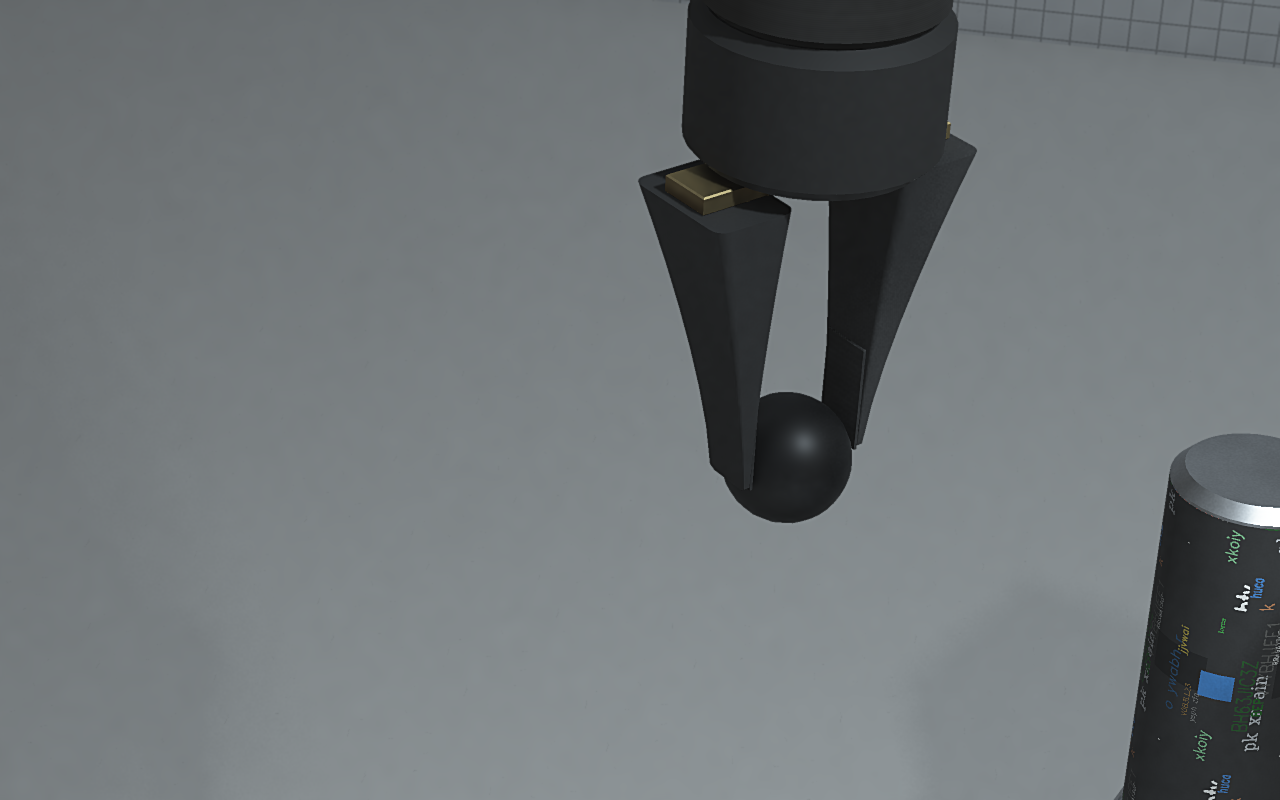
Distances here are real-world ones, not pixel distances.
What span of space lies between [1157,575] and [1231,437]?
1.92 inches

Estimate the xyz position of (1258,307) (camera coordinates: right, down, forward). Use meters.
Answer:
(0.793, -0.119, 3.199)

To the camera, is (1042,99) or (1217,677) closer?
(1217,677)

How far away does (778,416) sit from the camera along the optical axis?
2.612 feet

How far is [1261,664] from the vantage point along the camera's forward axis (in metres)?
0.762

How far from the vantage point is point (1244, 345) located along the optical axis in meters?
3.104

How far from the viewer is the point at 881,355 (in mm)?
800

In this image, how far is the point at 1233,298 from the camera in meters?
3.220

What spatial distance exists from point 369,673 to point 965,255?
47.59 inches

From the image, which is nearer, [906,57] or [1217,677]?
[906,57]

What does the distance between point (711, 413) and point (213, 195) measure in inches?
107.19

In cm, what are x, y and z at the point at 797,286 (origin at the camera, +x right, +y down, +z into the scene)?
(20.3, -14.7, 322.0)

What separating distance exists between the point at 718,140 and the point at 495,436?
2146mm

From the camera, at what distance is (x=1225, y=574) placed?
29.53 inches

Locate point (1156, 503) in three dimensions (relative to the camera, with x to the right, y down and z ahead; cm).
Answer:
(57.2, 11.5, 276.2)

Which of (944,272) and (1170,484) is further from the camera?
(944,272)

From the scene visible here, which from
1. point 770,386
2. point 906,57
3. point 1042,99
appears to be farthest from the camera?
point 1042,99

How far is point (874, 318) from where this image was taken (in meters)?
0.790

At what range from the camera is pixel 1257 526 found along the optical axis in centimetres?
73.9

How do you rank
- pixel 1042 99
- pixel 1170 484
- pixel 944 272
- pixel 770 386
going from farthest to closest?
pixel 1042 99 → pixel 944 272 → pixel 770 386 → pixel 1170 484

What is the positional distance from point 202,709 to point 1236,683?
5.698 feet

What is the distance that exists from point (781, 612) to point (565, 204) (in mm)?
1031

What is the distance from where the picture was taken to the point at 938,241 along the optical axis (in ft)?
10.996
